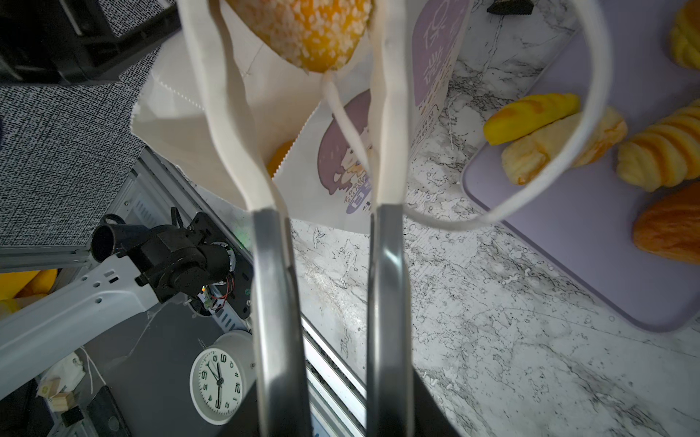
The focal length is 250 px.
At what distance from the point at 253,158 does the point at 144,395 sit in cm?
63.5

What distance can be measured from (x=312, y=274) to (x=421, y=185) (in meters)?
0.21

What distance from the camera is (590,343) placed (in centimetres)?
28.7

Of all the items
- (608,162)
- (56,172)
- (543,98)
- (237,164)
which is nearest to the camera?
(237,164)

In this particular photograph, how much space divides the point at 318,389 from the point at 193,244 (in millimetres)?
278

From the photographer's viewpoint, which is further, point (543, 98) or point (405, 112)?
point (543, 98)

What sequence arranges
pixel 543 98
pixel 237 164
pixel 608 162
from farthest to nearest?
1. pixel 608 162
2. pixel 543 98
3. pixel 237 164

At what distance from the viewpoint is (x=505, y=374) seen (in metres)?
0.31

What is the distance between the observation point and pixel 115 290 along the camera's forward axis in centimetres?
27.3

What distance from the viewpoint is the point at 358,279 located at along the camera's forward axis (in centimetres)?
37.4

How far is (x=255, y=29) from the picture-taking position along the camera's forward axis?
3.54 inches

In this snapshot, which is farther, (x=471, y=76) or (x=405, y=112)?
(x=471, y=76)

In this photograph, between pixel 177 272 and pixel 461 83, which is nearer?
pixel 177 272

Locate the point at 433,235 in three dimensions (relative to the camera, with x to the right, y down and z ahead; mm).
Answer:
(134, 34, 349)

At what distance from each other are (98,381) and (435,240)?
2.360 feet

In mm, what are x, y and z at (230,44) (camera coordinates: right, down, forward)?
(-33, -47, 74)

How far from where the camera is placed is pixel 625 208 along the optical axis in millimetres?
286

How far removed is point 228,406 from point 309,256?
238 mm

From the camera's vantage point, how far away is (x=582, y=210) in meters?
0.30

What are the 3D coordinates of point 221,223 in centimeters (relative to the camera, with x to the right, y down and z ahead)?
(-22.3, 2.3, 46.3)

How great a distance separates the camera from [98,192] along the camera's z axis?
52.2cm

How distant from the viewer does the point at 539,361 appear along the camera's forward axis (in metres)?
0.30

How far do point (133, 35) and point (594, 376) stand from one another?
51.0cm
